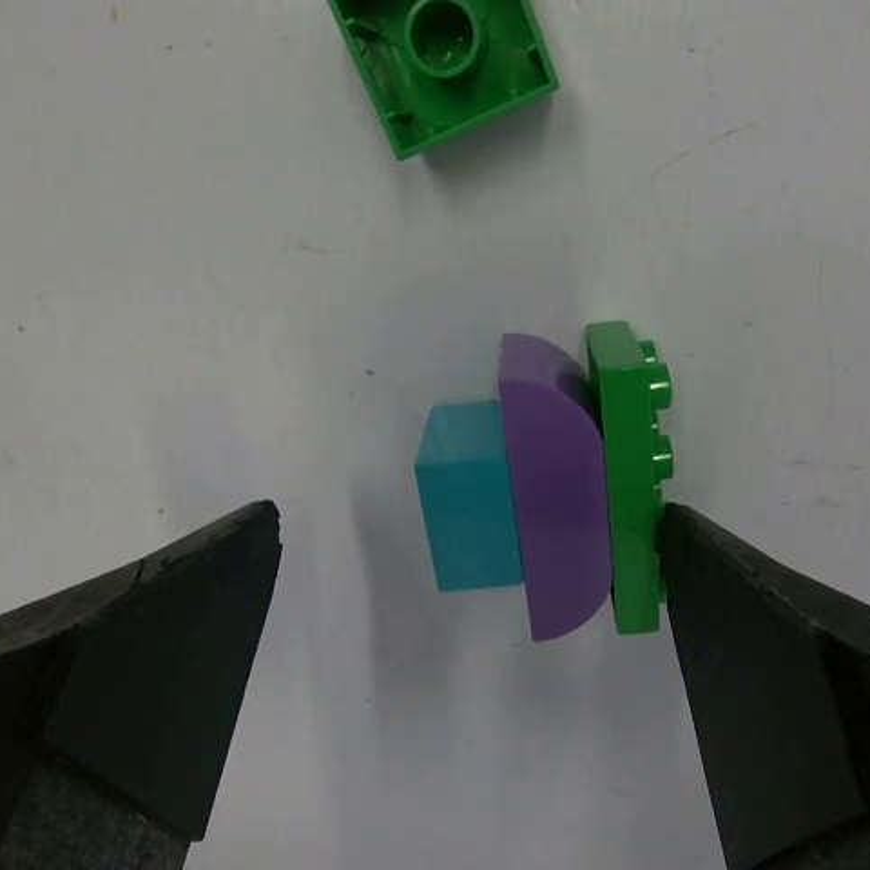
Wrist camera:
[request] With the gripper fingers opening to 8 millimeters, is the teal brick at (473, 495) narrow enough to fit between them? Yes or no?
[reply] No.
[request] As seen in the frame, should the upturned green brick at (443, 62) be carried up or down to reach the purple half-round?
[reply] Down.
[request] vertically in the picture, does the upturned green brick at (443, 62) go down or up to reach the teal brick at (473, 495)?
[reply] Down.
